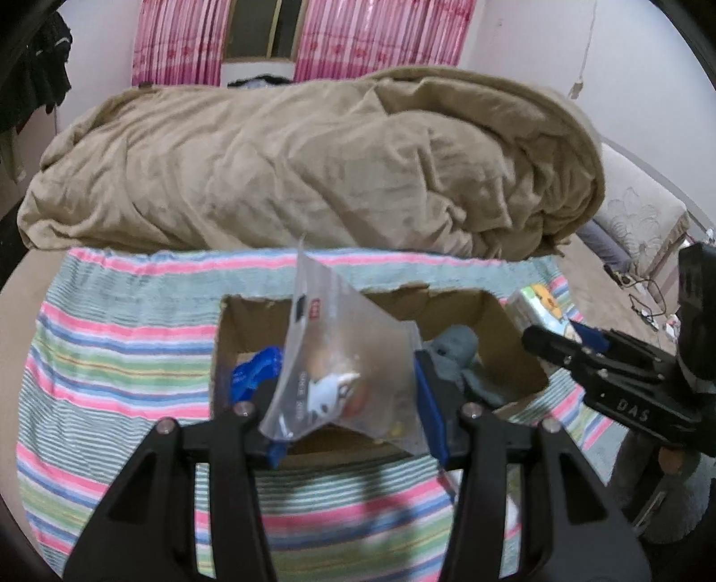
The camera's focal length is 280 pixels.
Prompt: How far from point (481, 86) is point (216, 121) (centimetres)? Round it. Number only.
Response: 46

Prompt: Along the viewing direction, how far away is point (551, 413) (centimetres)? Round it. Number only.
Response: 23

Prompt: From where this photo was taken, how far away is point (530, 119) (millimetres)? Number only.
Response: 302

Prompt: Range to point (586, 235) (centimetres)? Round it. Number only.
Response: 85

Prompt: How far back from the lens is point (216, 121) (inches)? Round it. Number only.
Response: 15

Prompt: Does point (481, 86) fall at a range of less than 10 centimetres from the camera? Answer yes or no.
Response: No.

